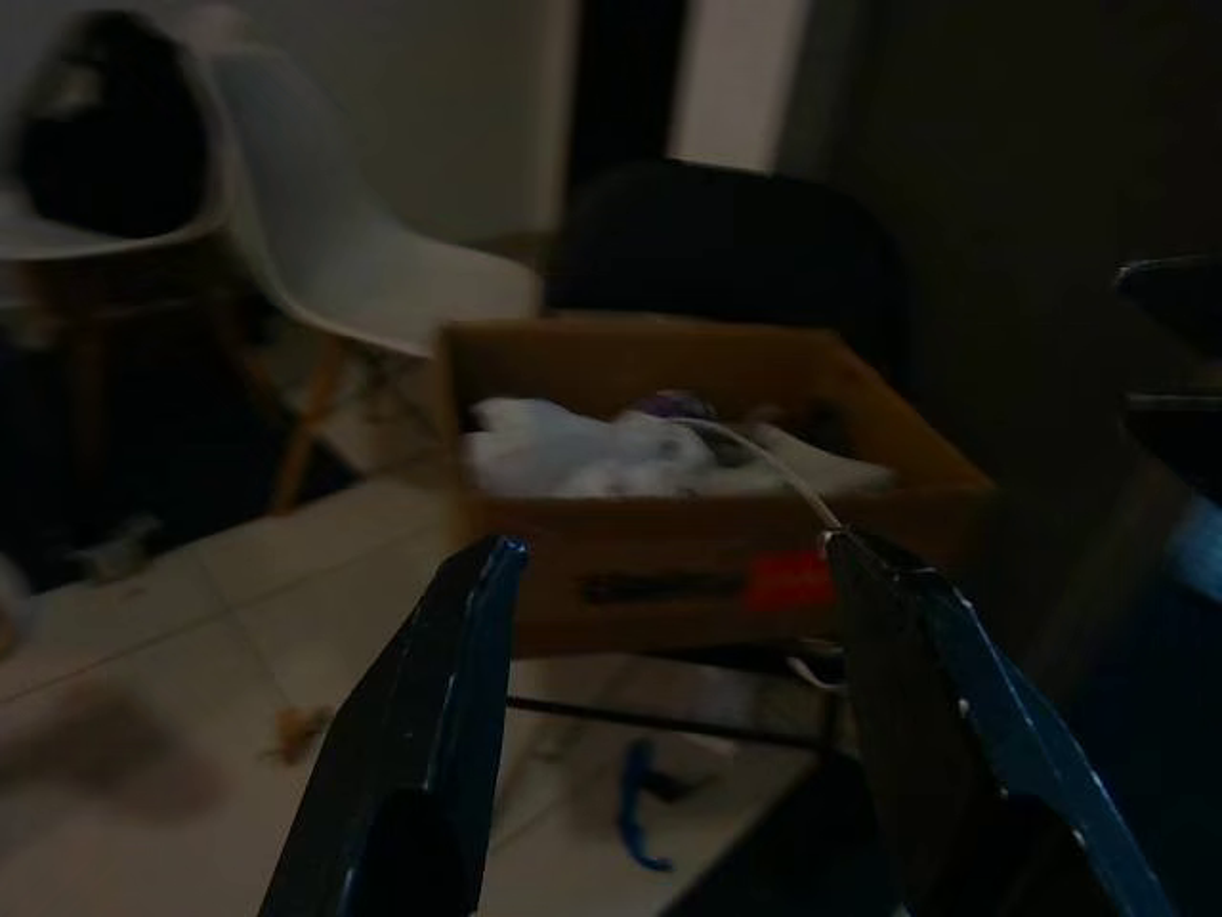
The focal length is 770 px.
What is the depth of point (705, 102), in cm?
102.1
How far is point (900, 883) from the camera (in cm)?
7.8
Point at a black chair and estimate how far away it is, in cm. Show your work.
Position in the image: (716, 239)
Edges: (564, 218), (908, 298)
Size in pixels = sqrt((908 - 564)**2 + (298 - 218)**2) = 353 px
Actual size ~ 41.8 cm
Distance from the camera = focal length * actual size / size in pixels = 770 * 41.8 / 353 = 91.2 cm
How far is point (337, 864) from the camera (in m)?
0.061
